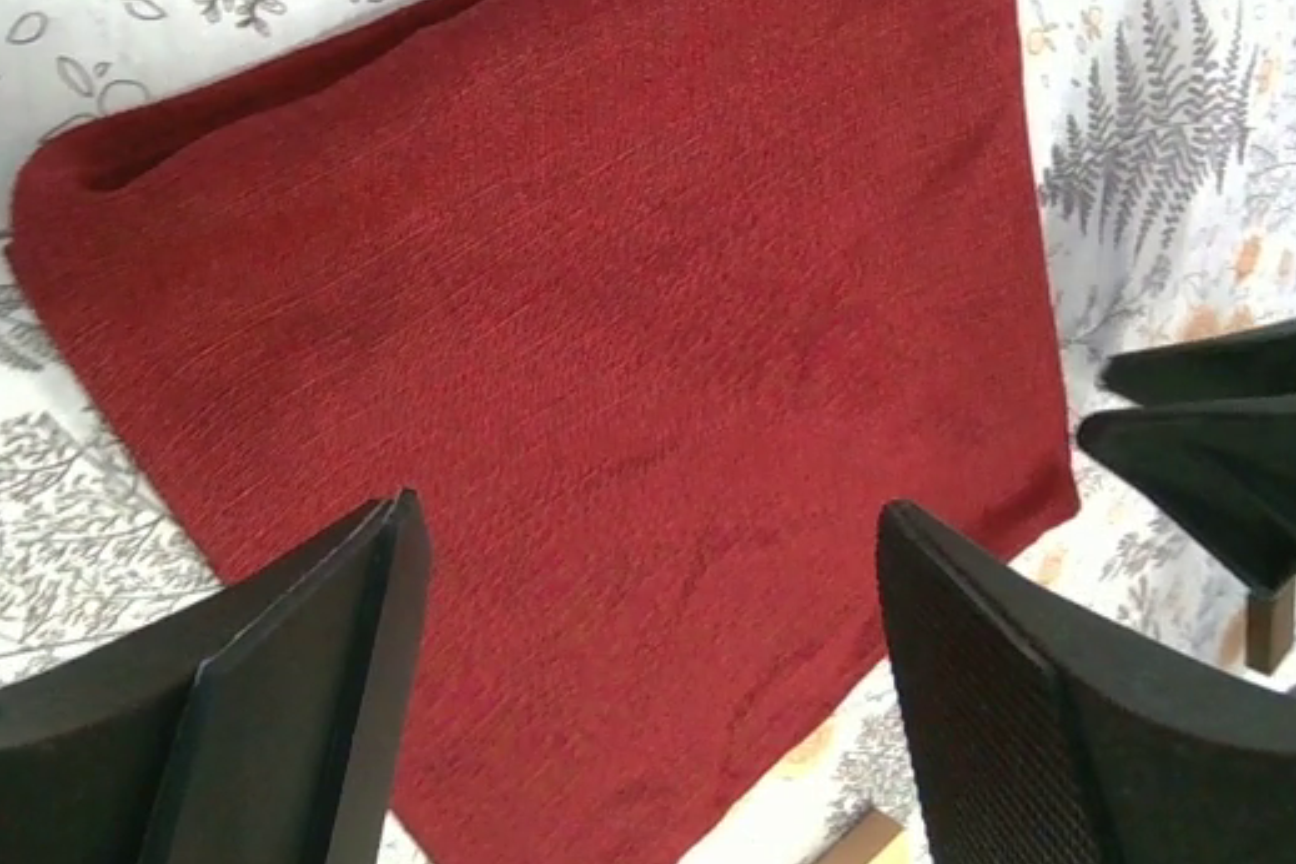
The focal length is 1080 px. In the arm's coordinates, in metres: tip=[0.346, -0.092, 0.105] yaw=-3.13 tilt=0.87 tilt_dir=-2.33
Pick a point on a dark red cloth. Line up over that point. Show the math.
Dark red cloth: pixel (570, 258)
Spot straight below the gripper: (369, 371)
Offset right in the picture ≈ 0.047 m
Offset up in the picture ≈ 0.017 m
Picture right, in the arm's axes = (cos(yaw), sin(yaw)) = (cos(-3.13), sin(-3.13)) = (-1.000, -0.012)
Picture up, in the arm's axes = (-sin(yaw), cos(yaw)) = (0.012, -1.000)
Move = offset right × picture right + offset up × picture up = 0.047 × (-1.000, -0.012) + 0.017 × (0.012, -1.000) = (-0.047, -0.018) m
Target = tip + move = (0.346, -0.092) + (-0.047, -0.018) = (0.299, -0.110) m
Distance to move = √((-0.047)² + (-0.018)²) = 0.050 m
Lined up before the move (within 0.02 m)? 0.050 ≥ 0.02, so no
